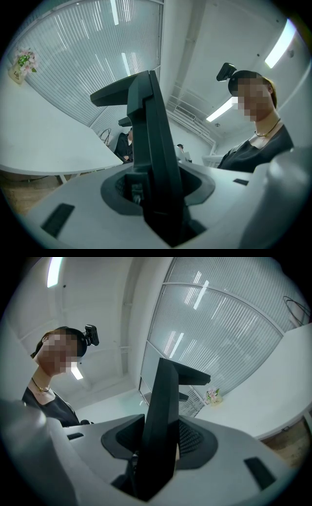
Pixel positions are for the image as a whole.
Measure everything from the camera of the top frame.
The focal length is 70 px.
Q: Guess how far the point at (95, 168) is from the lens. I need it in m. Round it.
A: Around 0.28 metres
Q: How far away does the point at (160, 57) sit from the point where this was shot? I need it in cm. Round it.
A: Around 101 centimetres
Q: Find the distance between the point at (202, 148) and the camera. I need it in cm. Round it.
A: Around 285 centimetres
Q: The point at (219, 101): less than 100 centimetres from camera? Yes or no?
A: No
